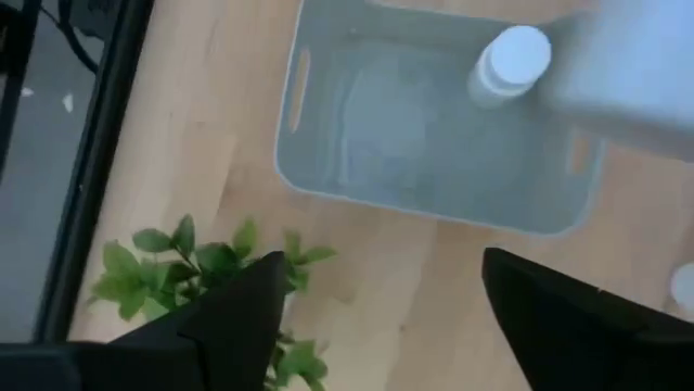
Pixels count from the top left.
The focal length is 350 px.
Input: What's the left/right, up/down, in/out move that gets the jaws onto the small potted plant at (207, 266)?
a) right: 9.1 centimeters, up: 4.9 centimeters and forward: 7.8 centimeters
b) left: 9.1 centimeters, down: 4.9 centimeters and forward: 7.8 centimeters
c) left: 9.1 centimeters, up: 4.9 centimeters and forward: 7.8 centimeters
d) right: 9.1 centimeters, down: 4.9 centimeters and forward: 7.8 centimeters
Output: b
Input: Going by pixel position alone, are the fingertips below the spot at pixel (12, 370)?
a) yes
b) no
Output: b
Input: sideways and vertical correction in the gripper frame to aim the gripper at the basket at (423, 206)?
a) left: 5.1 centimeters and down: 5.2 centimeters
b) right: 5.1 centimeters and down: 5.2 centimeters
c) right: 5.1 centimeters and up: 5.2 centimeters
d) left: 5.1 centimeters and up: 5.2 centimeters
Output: b
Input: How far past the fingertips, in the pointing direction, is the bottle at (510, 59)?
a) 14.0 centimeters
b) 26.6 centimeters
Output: a
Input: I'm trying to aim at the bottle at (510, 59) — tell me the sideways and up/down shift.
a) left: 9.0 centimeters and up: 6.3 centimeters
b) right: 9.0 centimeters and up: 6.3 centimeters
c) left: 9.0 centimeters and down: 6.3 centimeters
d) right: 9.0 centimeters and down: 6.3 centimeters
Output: b
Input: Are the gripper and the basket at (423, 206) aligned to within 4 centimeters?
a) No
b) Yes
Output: a
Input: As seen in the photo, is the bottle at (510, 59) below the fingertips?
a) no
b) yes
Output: a
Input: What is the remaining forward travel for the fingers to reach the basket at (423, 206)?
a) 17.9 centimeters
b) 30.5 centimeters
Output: a
